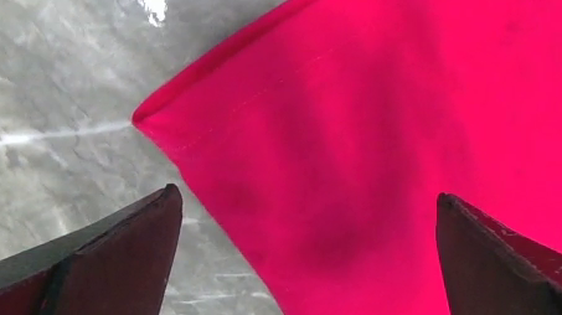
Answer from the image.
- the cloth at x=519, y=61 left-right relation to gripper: Right
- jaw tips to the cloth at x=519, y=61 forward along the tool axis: 6.1 cm
